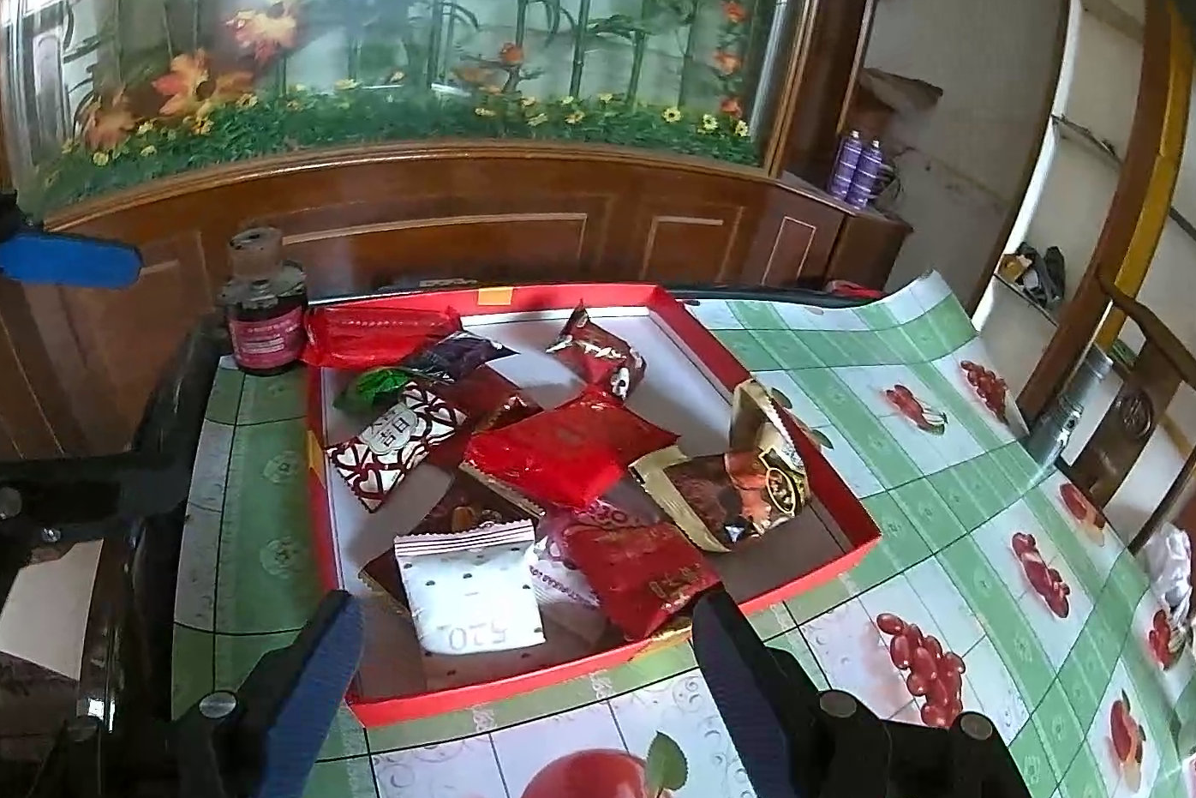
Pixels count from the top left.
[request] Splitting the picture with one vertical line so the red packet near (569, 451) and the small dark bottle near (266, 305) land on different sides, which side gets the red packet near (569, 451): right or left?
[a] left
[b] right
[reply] [b] right
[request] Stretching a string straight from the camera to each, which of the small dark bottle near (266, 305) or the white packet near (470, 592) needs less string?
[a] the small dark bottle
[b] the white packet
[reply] [b] the white packet
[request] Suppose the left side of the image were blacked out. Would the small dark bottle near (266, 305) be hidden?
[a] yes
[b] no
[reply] [a] yes
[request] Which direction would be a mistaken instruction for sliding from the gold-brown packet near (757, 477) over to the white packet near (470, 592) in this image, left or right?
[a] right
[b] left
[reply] [a] right
